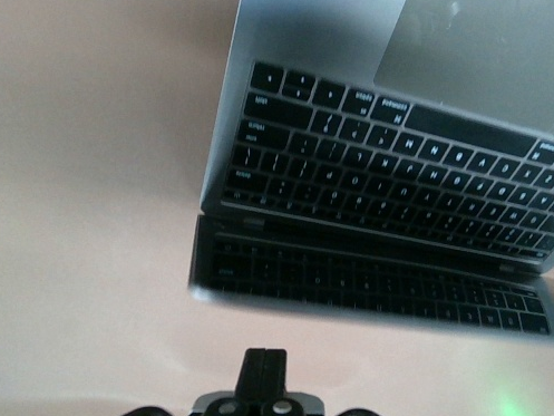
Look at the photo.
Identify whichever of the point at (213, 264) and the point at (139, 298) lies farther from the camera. The point at (139, 298)
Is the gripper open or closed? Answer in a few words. Can't tell; its fingers aren't clearly visible
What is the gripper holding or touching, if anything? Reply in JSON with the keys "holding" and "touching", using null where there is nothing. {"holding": null, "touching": null}
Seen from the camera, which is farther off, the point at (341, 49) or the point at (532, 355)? The point at (532, 355)
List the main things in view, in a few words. Laptop, pale surface, part of the gripper
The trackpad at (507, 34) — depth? 24.1 cm
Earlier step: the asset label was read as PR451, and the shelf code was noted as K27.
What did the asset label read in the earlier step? The asset label read PR451.
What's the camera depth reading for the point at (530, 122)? 27.5 cm
